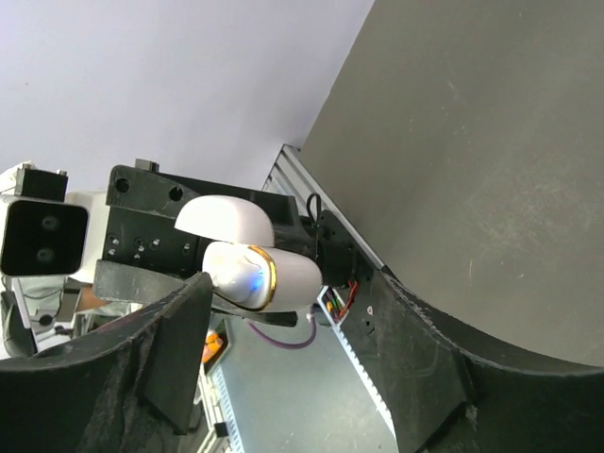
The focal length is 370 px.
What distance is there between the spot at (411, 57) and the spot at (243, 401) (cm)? about 65.4 cm
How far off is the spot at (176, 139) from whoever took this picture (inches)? about 25.4 in
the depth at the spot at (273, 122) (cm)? about 69.5 cm
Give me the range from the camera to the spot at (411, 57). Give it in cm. about 49.3 cm
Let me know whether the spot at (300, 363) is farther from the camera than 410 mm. yes
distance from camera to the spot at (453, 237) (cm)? about 40.3 cm
